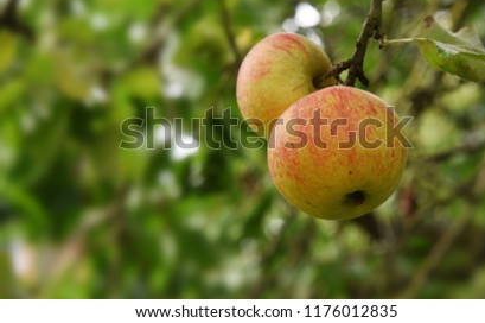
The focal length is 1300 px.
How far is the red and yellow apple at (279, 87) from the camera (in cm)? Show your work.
Opposite edges: (239, 109), (323, 49)
True span ≈ 5.3 cm
Span in pixels = √((323 - 239)² + (109 - 49)²) = 103 px
Distance = focal length × true span / span in pixels = 1300 × 5.3 / 103 = 66.9 cm
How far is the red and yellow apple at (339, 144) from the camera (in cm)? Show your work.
Opposite edges: (267, 147), (410, 147)
True span ≈ 6.8 cm
Span in pixels = 410 - 267 = 143 px
Distance = focal length × true span / span in pixels = 1300 × 6.8 / 143 = 61.8 cm
